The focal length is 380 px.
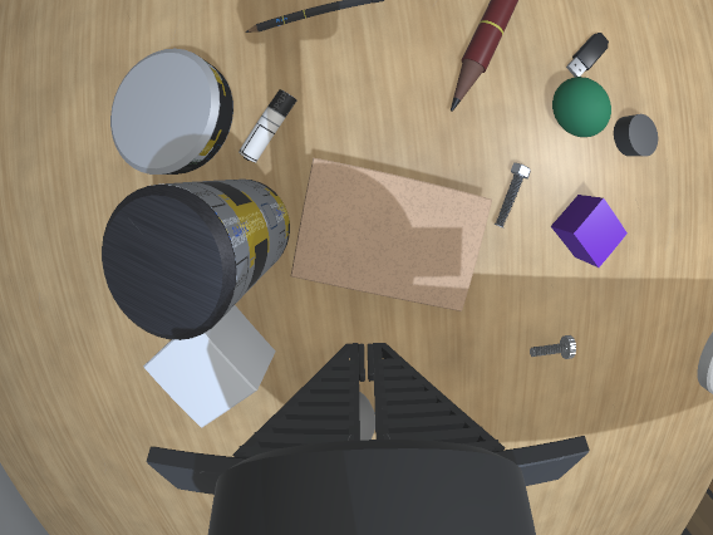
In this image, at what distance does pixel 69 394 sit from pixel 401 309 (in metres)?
0.348

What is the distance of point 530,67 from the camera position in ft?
0.735

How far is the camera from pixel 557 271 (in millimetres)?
259

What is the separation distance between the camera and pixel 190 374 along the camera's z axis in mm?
219

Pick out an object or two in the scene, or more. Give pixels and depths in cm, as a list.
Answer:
- bolt [512, 191]: 23.7 cm
- can [191, 251]: 13.5 cm
- box [389, 235]: 23.1 cm
- battery [268, 126]: 22.5 cm
- block [214, 367]: 21.7 cm

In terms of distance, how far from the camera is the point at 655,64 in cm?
21.5

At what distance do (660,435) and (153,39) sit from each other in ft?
2.059

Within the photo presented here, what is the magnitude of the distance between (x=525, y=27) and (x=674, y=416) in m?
0.427

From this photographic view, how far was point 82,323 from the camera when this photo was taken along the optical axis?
277 mm

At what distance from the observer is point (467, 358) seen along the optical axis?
27.7 centimetres

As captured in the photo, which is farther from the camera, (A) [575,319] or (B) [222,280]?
(A) [575,319]

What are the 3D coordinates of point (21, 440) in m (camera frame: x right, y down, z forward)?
(-0.447, 0.231, 0.324)

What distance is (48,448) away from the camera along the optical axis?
323 millimetres

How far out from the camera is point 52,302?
273mm

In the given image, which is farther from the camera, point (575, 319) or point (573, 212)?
point (575, 319)

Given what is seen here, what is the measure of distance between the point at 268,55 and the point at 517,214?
0.680 ft

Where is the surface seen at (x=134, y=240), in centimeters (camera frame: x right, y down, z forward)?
(-8.9, -1.1, 13.4)
